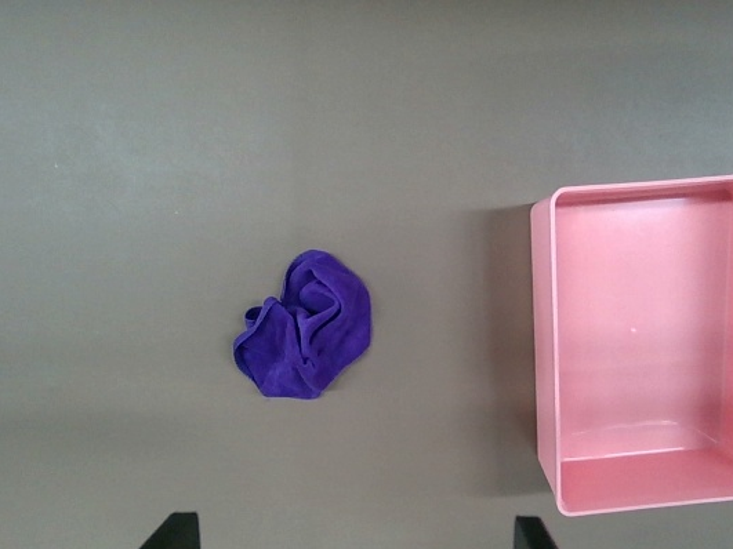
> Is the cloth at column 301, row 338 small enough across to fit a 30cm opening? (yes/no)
yes
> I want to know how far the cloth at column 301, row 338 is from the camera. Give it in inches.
21.7in
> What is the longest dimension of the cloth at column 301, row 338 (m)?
0.160m
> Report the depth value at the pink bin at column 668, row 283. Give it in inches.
23.1in
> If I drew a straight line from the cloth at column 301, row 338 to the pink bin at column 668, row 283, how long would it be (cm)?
40.4cm
